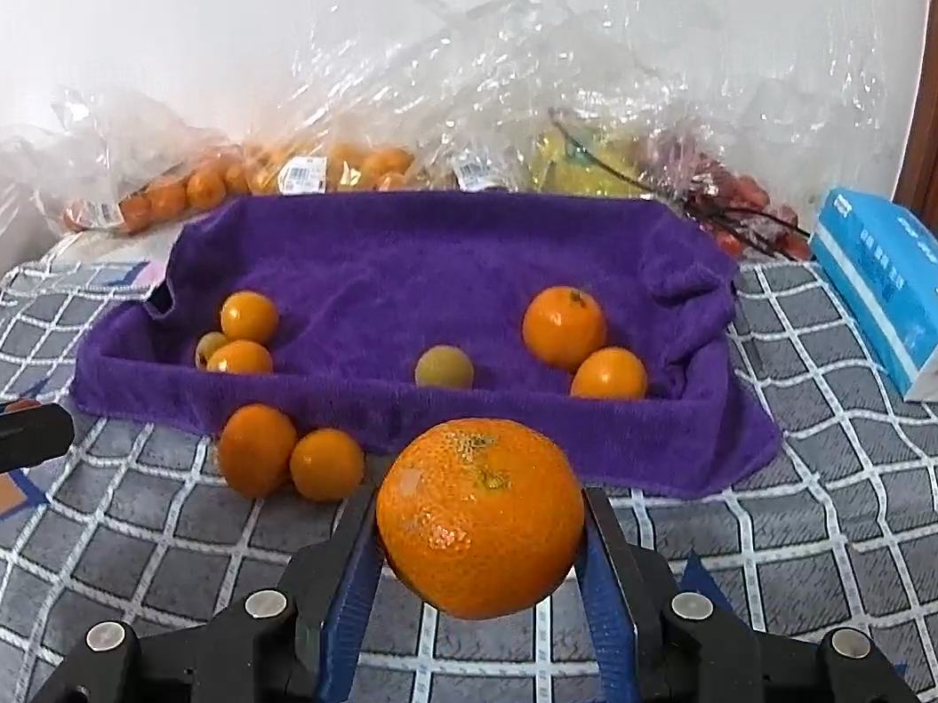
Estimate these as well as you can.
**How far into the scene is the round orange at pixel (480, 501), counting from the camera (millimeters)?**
about 96 millimetres

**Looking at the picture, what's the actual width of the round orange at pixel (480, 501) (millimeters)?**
about 40 millimetres

